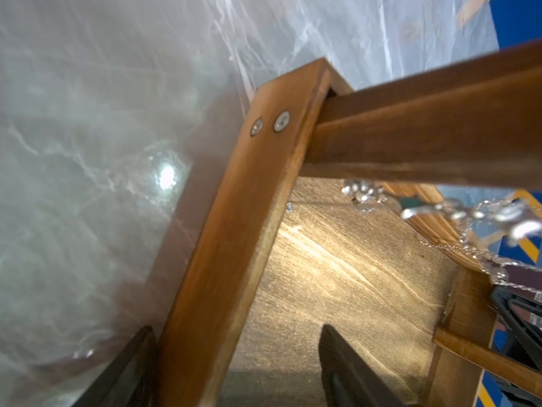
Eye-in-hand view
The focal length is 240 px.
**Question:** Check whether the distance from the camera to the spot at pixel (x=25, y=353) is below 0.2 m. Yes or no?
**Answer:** yes

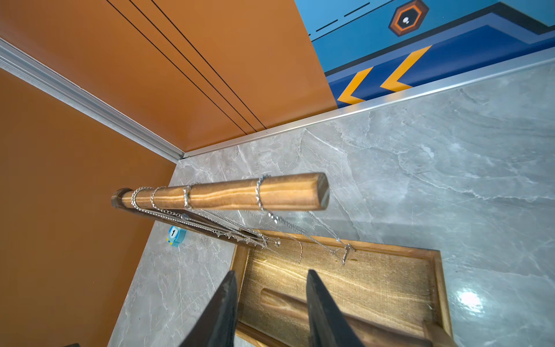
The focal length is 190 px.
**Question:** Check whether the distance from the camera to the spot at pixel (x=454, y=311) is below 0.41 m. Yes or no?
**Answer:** yes

